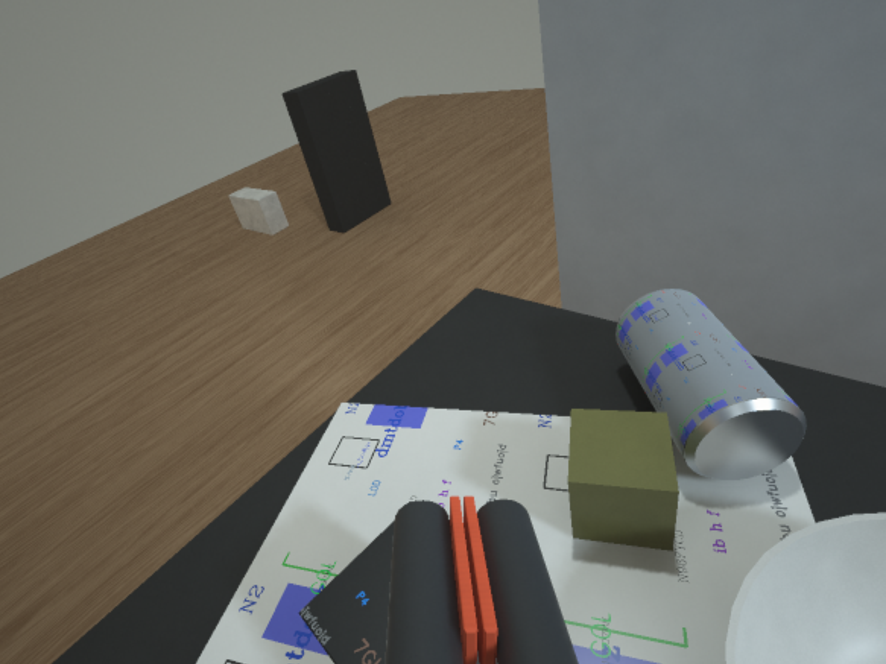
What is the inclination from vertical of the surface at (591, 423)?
90°
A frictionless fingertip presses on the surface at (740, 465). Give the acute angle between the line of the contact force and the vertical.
90°
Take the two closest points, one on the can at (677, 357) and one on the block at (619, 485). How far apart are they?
5 millimetres
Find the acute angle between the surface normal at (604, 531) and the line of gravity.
90°
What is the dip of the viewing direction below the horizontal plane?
36°
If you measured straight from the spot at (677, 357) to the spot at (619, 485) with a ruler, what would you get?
99 millimetres
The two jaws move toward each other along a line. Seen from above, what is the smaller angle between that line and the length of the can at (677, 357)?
89°
